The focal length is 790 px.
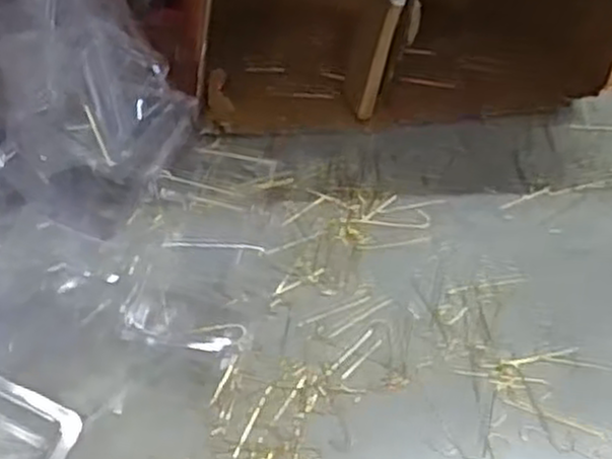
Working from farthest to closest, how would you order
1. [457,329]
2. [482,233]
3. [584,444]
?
[482,233]
[457,329]
[584,444]

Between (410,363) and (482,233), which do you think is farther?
(482,233)

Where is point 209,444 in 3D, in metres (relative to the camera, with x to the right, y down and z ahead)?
(-0.054, 0.120, 0.436)

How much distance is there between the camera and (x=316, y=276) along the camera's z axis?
1.800 feet

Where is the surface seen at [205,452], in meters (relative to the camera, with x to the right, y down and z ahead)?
(-0.055, 0.123, 0.432)

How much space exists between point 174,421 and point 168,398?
0.017 m

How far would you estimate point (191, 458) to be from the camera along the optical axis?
0.427 metres

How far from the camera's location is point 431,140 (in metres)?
0.689

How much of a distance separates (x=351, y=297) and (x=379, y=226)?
0.254ft

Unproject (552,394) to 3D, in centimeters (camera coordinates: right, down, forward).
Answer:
(14.6, 9.9, 49.2)

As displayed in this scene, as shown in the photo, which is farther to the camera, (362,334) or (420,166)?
(420,166)

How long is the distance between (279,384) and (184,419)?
0.206 ft

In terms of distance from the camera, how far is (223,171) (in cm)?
61.5

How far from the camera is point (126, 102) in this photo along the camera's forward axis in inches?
22.02

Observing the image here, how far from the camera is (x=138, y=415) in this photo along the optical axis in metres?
0.443

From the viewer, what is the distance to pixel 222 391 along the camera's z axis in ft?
1.534

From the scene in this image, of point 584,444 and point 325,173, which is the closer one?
point 584,444

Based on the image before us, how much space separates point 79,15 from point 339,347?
0.296 m

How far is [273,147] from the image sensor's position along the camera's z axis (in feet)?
2.162

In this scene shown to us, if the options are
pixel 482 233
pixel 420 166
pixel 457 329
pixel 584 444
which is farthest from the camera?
pixel 420 166

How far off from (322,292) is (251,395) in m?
0.102

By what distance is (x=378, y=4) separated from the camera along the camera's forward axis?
0.668 metres

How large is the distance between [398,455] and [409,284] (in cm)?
14.1
